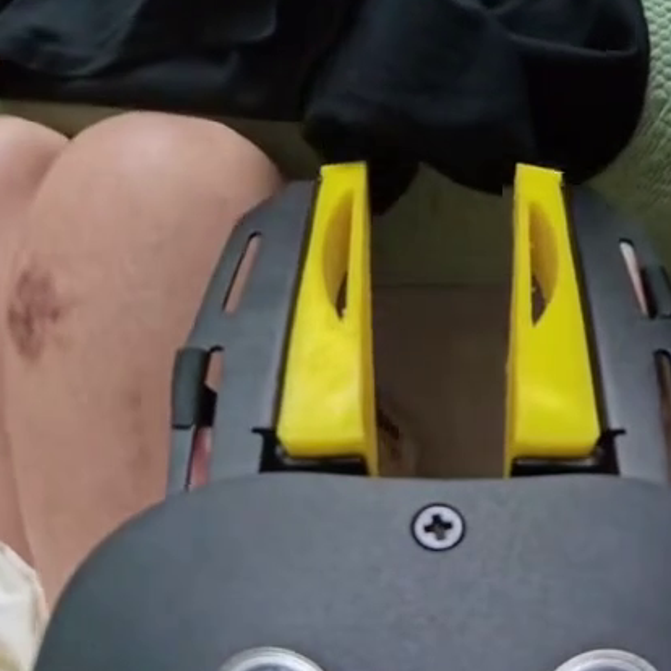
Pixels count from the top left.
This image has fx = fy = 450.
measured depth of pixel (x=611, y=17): 5 inches.
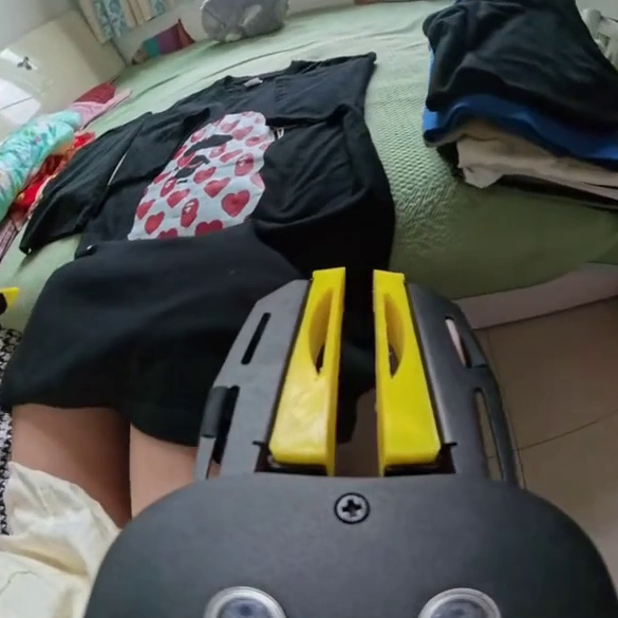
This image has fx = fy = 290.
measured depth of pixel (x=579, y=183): 8 inches.
